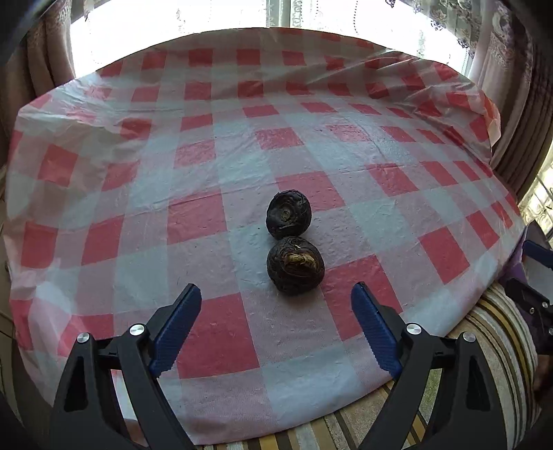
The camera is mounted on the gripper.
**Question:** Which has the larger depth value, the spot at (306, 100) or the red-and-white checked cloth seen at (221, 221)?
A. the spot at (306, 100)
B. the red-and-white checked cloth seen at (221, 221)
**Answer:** A

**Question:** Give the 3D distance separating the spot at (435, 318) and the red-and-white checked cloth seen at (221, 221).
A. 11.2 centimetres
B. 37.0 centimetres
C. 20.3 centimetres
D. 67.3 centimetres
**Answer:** C

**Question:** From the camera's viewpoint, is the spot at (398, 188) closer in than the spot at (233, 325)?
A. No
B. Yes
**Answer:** A

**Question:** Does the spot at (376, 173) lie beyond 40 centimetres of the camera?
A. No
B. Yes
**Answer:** A

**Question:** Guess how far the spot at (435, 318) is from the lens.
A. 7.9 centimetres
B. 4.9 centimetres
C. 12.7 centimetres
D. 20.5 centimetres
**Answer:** C

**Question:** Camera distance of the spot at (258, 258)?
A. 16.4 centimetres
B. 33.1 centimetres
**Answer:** A

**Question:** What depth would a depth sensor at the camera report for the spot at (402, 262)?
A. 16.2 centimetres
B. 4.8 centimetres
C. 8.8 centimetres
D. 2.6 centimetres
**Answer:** A

